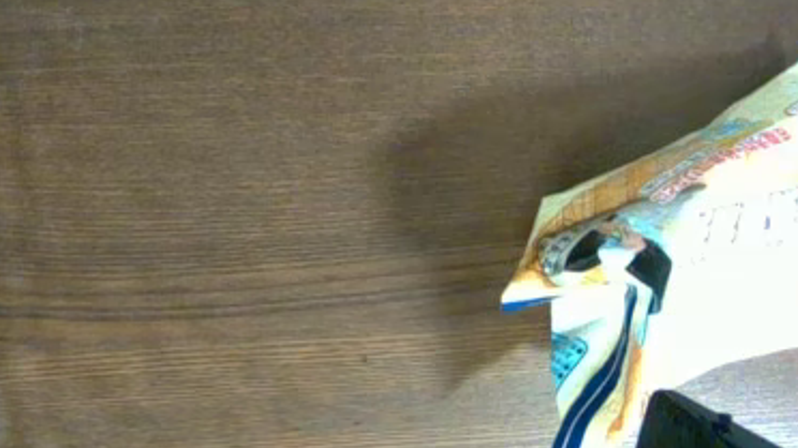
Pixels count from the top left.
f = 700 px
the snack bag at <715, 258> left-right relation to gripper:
right
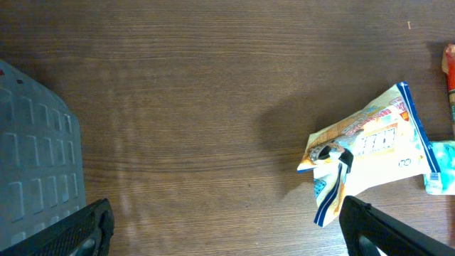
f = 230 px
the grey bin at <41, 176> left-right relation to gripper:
left
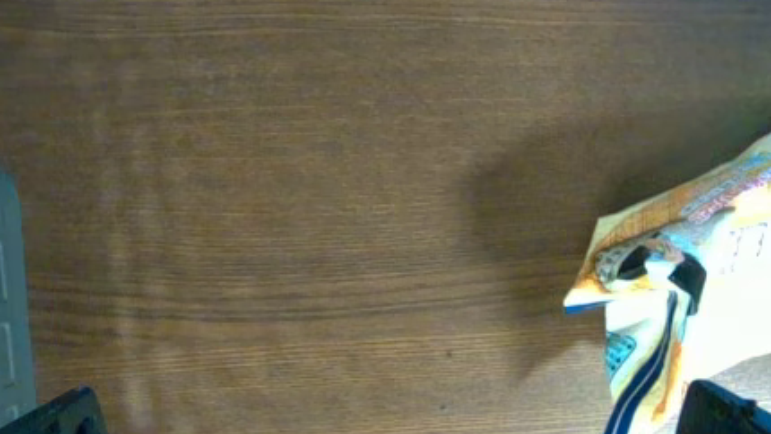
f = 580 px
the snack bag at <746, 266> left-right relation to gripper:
right
